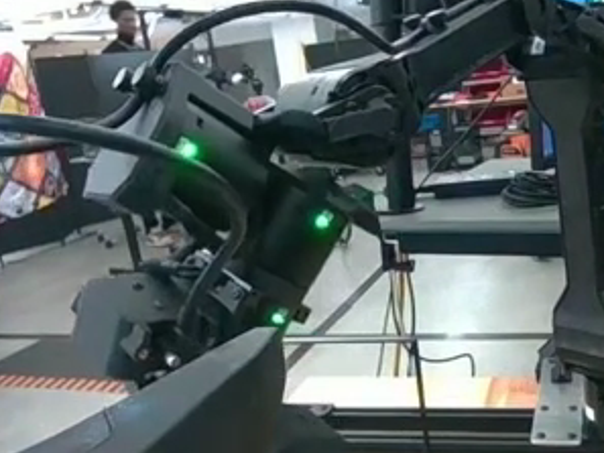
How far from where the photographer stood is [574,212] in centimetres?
54.7

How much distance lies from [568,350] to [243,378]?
22.42 inches

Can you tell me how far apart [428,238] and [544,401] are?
418 mm

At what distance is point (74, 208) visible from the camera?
19.867 feet

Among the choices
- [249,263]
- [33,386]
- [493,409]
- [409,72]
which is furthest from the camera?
[33,386]

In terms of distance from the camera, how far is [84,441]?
0.073 m

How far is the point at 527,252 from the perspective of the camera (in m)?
0.959

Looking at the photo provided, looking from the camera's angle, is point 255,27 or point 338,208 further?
point 255,27

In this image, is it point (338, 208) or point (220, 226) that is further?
point (338, 208)

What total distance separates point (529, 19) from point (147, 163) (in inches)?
11.36

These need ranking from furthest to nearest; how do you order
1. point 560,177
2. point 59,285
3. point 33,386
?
point 59,285 > point 33,386 > point 560,177

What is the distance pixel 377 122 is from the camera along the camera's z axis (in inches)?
14.26

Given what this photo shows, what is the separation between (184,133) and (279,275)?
3.51 inches

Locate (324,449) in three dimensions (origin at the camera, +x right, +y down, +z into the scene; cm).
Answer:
(1.2, 11.3, 33.2)

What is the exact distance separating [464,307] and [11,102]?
4.305m

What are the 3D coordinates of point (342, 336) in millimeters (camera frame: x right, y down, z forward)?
(196, 510, 3074)

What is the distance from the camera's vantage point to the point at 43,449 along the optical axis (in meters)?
0.071

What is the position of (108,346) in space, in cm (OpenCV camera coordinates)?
(-8.6, 5.5, 32.3)

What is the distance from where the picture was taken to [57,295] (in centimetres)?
461.8

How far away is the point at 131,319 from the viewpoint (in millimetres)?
317

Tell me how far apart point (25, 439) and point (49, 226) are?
3.377 m

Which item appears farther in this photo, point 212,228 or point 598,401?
point 598,401

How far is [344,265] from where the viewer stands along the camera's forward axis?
13.984ft
